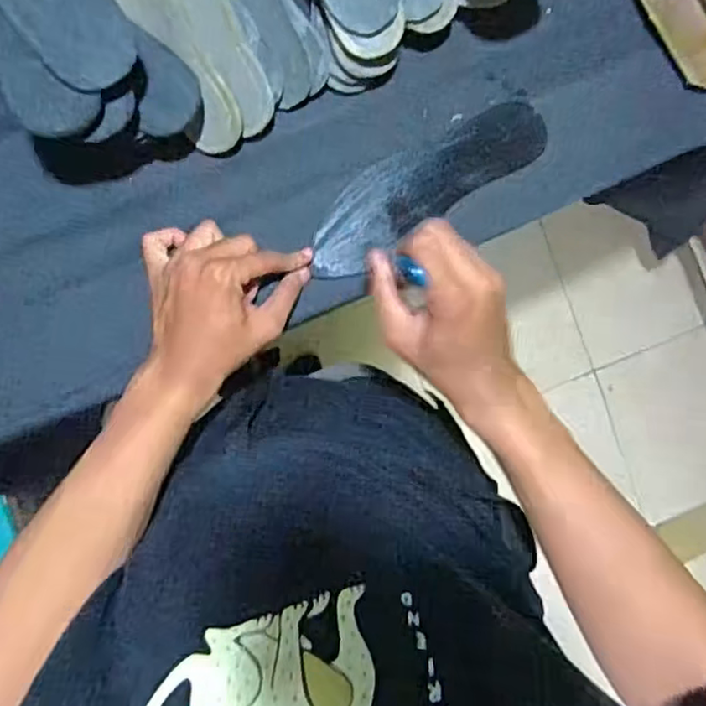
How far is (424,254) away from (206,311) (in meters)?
0.167

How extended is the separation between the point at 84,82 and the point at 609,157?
43.5 cm

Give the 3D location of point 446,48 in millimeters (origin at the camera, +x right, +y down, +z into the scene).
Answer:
(81, -264, 512)

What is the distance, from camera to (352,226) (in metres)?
0.514

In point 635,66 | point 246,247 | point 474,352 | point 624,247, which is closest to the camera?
point 474,352

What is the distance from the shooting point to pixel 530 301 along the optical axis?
1.491 m

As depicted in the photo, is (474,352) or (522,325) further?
(522,325)

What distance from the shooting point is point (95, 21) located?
14.98 inches

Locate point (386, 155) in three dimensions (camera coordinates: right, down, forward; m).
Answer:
(0.029, -0.169, 0.516)

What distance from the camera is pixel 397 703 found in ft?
0.801

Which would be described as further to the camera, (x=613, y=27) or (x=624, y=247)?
(x=624, y=247)

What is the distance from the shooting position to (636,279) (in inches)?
57.55

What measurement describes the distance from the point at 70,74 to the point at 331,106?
0.204 meters

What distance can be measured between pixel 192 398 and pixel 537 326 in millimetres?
1204

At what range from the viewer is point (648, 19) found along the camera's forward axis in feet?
1.703

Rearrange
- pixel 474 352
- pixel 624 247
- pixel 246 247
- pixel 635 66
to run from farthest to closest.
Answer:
pixel 624 247
pixel 635 66
pixel 246 247
pixel 474 352

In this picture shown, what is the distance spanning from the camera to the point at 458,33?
51.3cm

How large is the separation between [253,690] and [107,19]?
0.384 m

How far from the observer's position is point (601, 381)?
1521 millimetres

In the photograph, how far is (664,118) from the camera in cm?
53.6

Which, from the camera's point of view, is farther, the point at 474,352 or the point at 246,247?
the point at 246,247

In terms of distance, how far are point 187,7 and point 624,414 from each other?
4.589 feet

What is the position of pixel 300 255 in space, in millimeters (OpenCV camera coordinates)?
(-41, -79, 490)
